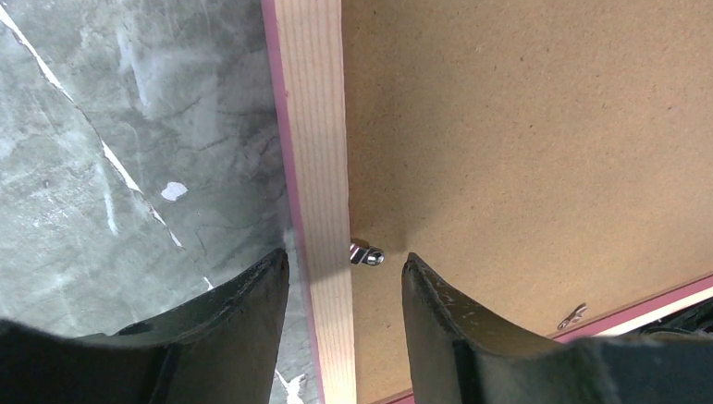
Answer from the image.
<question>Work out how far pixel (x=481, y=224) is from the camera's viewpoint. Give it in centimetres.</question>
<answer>17.8 cm</answer>
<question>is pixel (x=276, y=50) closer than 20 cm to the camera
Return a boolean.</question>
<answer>true</answer>
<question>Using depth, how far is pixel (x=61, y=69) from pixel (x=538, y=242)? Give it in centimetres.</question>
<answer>20.1 cm</answer>
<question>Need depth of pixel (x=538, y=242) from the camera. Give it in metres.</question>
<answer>0.201 m</answer>
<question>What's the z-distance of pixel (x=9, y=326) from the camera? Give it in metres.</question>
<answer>0.035 m</answer>
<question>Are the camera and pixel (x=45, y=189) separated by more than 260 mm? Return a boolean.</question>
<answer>false</answer>
